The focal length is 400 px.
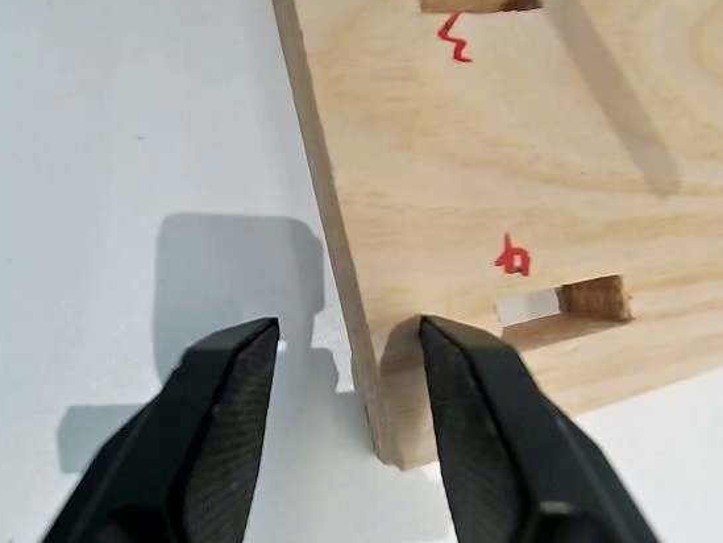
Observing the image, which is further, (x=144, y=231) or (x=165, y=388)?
(x=144, y=231)

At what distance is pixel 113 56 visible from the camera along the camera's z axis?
114mm

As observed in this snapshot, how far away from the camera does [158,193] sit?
11.0cm

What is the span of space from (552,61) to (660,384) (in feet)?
0.32

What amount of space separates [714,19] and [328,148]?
0.14 m

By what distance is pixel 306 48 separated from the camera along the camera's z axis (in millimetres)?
107

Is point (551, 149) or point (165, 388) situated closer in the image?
point (165, 388)

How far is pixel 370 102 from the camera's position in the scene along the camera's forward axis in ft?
0.36

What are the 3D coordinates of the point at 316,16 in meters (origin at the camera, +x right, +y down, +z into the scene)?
(-0.012, -0.066, 0.109)

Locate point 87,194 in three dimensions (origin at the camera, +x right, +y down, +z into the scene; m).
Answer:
(-0.072, -0.020, 0.105)

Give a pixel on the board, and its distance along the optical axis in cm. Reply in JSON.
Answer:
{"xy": [560, 136], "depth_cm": 12.0}

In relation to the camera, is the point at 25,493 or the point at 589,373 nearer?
the point at 25,493

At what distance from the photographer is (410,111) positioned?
4.37 inches

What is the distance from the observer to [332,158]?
0.10 metres

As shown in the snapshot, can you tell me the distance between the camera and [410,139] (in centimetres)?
11.0

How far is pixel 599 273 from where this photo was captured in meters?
0.12

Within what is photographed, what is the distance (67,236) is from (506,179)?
11.8 cm

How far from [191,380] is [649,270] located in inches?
4.90
